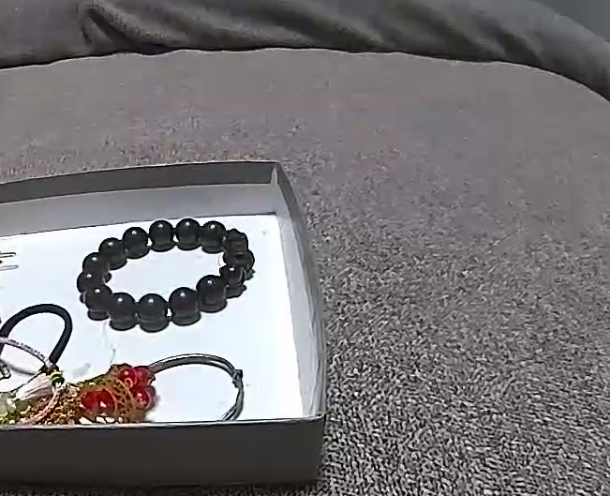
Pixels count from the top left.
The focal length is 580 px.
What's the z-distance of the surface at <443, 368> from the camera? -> 9.6 inches
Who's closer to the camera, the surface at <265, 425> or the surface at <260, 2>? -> the surface at <265, 425>
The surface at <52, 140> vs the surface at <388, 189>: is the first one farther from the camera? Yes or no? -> yes
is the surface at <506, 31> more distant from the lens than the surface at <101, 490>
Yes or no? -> yes
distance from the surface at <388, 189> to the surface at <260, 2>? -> 16.2 inches
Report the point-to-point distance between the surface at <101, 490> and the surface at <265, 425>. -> 2.7 inches
